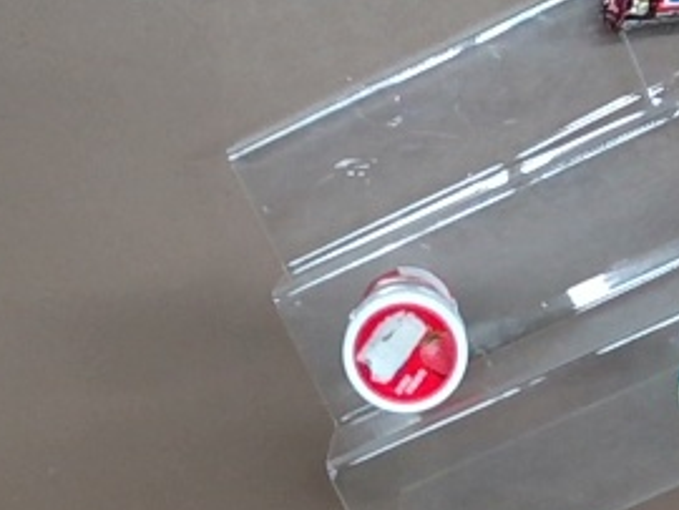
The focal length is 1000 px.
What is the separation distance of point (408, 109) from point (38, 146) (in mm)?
214

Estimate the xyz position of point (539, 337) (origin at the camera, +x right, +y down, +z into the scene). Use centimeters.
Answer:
(11.6, 4.8, 57.3)

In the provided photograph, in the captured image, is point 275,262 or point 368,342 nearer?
point 368,342

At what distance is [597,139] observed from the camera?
556 mm

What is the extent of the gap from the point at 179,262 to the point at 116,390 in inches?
3.47

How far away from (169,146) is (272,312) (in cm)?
11.2

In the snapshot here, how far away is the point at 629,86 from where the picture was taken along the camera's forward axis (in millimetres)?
550

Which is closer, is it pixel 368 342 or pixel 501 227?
pixel 368 342

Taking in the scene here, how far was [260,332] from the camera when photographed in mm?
596

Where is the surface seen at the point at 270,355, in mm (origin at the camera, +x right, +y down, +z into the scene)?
(-41, 60, 598)

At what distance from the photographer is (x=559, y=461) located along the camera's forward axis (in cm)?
55.6

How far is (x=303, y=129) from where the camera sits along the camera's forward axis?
0.572 m

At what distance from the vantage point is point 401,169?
1.869 feet

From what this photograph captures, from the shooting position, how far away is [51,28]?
22.95 inches

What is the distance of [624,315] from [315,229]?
0.186 metres

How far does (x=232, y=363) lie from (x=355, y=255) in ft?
0.332

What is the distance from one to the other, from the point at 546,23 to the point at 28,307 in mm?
343

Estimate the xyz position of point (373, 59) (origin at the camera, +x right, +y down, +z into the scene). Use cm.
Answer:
(1.9, -11.0, 56.4)

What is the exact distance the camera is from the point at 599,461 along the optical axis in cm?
53.5

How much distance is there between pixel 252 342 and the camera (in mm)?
598
